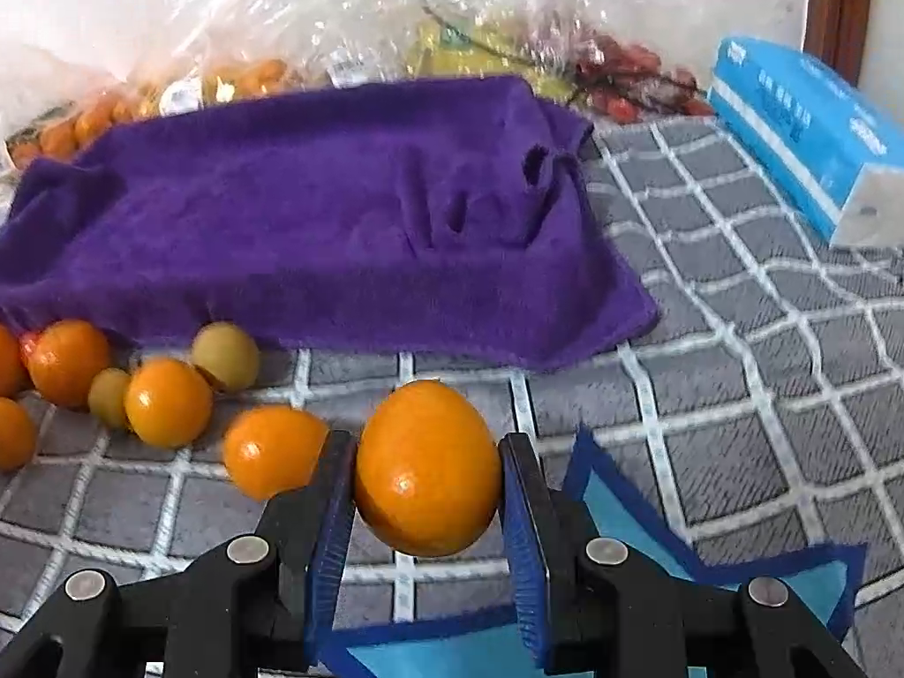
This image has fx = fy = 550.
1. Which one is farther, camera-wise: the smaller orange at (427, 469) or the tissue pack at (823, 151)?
the tissue pack
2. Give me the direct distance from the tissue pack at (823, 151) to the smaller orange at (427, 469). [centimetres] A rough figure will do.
26 centimetres
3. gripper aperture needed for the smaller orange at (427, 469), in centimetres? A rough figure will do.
3 centimetres
